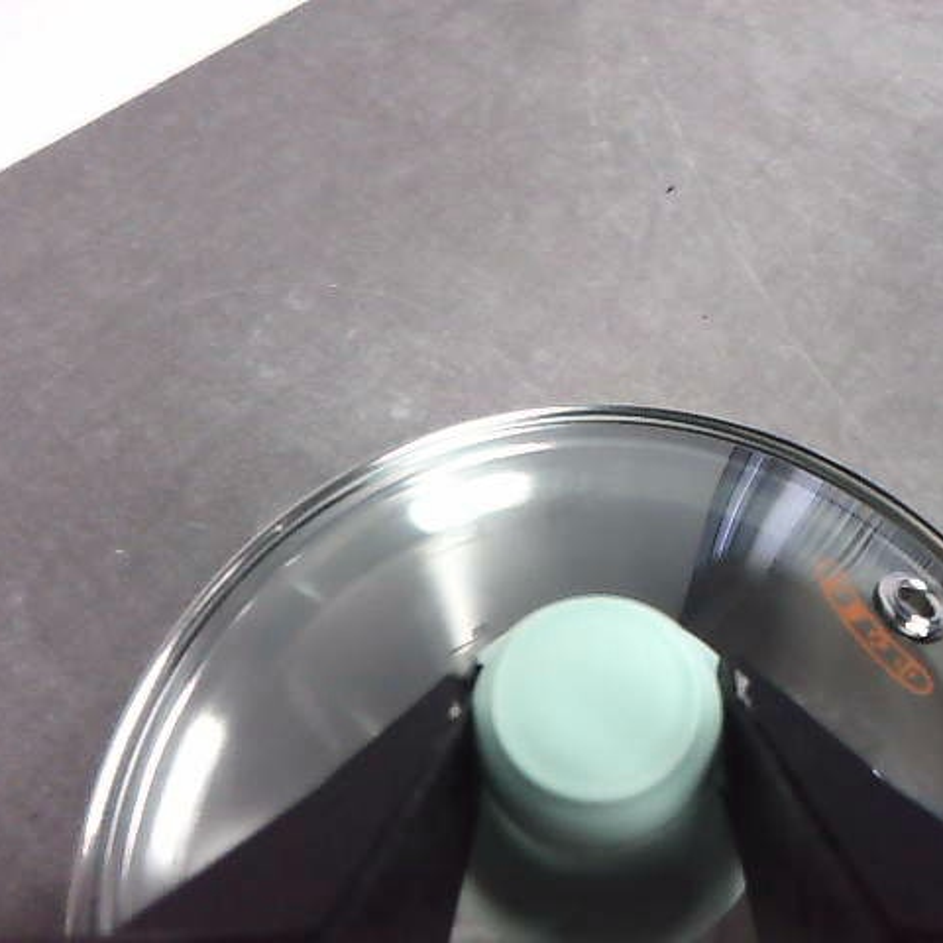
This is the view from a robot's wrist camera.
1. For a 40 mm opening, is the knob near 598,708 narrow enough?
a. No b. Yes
b. Yes
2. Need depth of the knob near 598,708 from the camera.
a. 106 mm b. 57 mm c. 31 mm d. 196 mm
a. 106 mm
